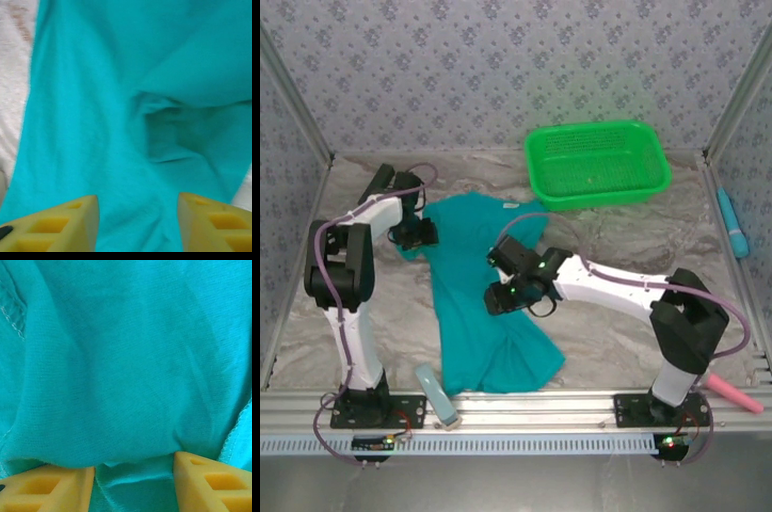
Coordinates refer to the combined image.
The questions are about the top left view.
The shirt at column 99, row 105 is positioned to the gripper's left.
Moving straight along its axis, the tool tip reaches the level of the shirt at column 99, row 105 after 4 inches.
